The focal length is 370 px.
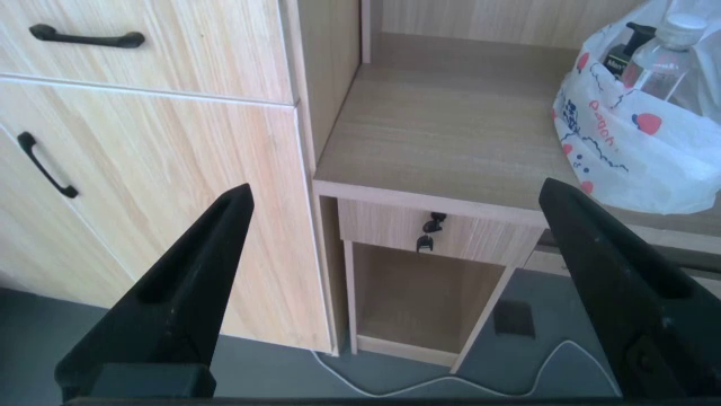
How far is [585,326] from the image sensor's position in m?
1.075

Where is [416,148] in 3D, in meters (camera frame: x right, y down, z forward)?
(0.077, -0.103, 0.535)

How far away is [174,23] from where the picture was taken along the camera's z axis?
36.7 centimetres

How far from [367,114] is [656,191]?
0.389m

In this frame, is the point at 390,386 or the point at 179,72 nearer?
the point at 179,72

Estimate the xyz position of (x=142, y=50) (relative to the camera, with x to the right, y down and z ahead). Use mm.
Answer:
(-239, -185, 394)

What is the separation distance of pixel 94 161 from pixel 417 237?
494mm

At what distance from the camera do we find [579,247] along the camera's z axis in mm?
106

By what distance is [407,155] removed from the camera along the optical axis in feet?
1.727

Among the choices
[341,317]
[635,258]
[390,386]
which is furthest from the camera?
[390,386]

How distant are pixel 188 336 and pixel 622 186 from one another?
0.514 meters

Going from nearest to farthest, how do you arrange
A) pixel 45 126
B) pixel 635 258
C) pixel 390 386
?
pixel 635 258 < pixel 45 126 < pixel 390 386

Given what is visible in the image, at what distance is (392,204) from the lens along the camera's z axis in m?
0.498

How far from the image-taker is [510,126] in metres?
0.570

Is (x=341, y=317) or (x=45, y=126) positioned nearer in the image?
(x=45, y=126)

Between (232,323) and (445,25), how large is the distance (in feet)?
2.684

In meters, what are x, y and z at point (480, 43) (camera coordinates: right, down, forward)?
(0.234, -0.353, 0.732)

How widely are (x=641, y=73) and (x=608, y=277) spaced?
444 mm

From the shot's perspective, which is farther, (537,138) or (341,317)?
(341,317)

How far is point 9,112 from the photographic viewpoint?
0.495 metres

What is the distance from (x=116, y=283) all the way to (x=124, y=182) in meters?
0.404

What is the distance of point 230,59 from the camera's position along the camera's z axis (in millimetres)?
386

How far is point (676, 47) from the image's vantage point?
389mm
